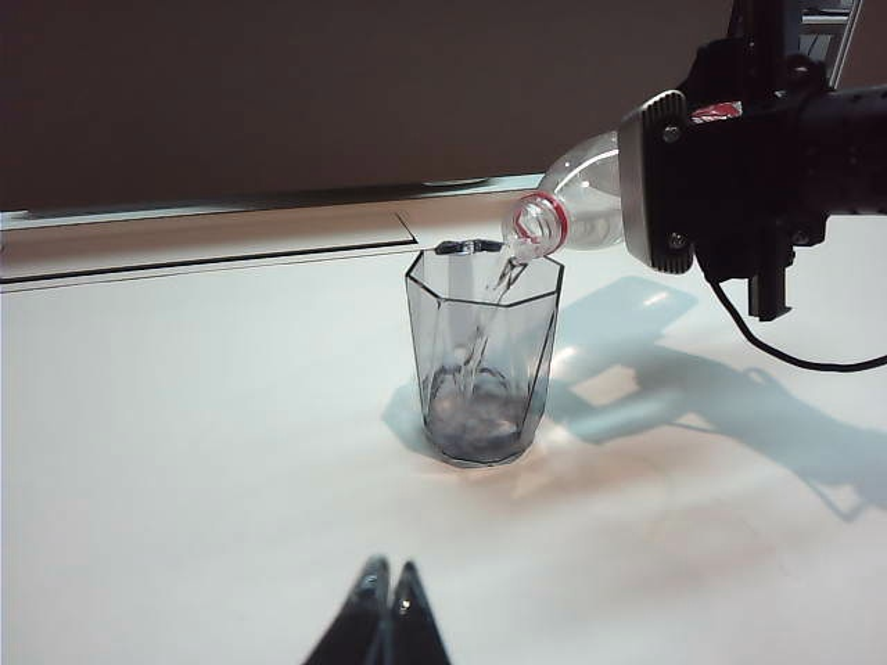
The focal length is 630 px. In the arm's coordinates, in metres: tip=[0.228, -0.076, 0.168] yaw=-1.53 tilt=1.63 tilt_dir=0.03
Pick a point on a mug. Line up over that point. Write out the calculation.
Mug: at (484, 363)
Spot straight below the gripper: below the picture
Error right in the picture ≈ 0.022 m
Error up in the picture ≈ 0.199 m
Picture right, in the arm's axes = (cos(yaw), sin(yaw)) = (cos(-1.53), sin(-1.53)) = (0.041, -0.999)
Picture up, in the arm's axes = (-sin(yaw), cos(yaw)) = (0.999, 0.041)
Move = error right × picture right + error up × picture up = 0.022 × (0.041, -0.999) + 0.199 × (0.999, 0.041) = (0.200, -0.014) m
New position = tip + move = (0.228, -0.076) + (0.200, -0.014) = (0.428, -0.090) m
Distance to move = √(0.200² + (-0.014)²) = 0.200 m
Lined up before moving (within 0.02 m)? 0.200 ≥ 0.02, so no
